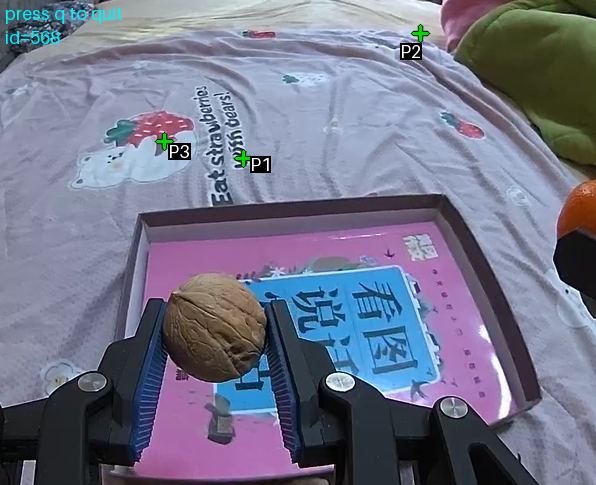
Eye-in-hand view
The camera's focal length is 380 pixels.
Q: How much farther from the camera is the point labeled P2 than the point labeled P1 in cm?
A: approx. 46.6cm
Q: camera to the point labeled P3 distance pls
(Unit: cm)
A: approx. 42.9cm
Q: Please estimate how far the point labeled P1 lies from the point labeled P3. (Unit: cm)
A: approx. 10.4cm
